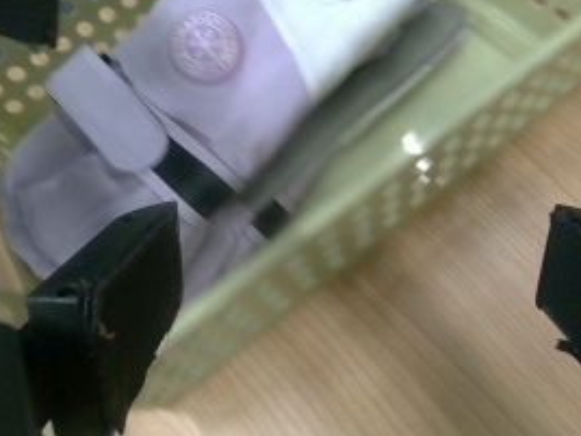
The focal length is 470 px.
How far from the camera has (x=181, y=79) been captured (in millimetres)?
190

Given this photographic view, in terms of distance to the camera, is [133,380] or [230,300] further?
[230,300]

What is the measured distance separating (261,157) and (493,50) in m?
0.149

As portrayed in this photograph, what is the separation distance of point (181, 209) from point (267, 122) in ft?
0.161

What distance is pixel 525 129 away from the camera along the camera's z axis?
8.79 inches

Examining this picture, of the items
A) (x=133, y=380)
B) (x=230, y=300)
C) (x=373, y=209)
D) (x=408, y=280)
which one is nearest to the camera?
(x=133, y=380)

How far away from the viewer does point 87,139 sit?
7.91 inches

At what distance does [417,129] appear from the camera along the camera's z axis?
241mm

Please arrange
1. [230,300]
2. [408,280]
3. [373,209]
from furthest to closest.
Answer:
[408,280] → [373,209] → [230,300]

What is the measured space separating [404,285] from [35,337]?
0.564 feet

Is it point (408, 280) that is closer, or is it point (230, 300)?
point (230, 300)

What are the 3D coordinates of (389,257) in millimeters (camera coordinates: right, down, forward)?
(46, 18, 218)

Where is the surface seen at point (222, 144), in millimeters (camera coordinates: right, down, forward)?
(-27, -29, 188)

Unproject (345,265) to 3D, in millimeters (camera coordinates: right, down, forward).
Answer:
(25, 22, 214)

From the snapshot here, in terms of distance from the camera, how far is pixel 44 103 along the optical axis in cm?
27.6

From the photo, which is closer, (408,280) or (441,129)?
(441,129)

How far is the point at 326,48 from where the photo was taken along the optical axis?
0.643ft

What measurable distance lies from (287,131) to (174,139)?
0.151 feet

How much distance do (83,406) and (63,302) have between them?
0.016m

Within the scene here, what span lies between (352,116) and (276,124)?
5.5 cm

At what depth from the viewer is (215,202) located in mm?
187

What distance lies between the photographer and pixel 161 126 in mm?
188

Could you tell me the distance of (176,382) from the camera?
194mm
